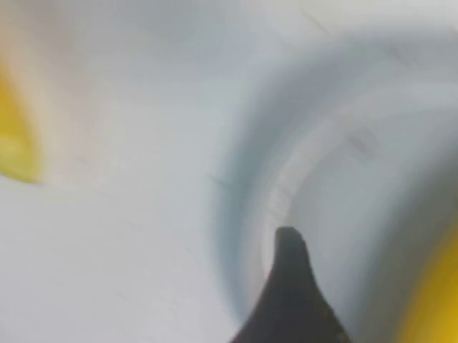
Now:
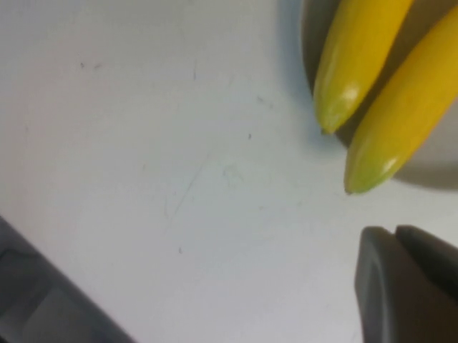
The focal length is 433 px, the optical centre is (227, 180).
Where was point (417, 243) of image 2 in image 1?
on the gripper
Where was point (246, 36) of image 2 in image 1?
[210, 316]
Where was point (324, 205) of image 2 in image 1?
out of view
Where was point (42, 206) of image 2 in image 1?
out of view
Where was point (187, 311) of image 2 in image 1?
out of view
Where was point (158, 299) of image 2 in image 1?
out of view
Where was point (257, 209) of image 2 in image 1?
out of view
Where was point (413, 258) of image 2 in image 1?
on the gripper
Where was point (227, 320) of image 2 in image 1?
out of view
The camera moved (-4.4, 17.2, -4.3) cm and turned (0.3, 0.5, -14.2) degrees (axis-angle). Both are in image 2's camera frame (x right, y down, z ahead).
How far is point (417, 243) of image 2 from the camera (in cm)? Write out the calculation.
In image 1: it moves with the camera, so can't triangulate
Depth ≈ 10.4 cm
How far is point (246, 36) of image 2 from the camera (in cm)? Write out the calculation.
In image 1: (210, 316)
Lens distortion: small
With the camera's turn undone = (210, 316) rotated by (-0.3, -0.5, 14.2) degrees = (173, 310)
Shift in y = 310 − 36 = 274 px
Pixels from centre = 310 − 180 = 130 px
Depth = (focal length × move down − pixels from centre × move ahead) / shift = (433 × 17.2 − 130 × (-4.3)) / 274 = (7447.6 − (-559)) / 274 = 8006.6 / 274 = 29.2 cm
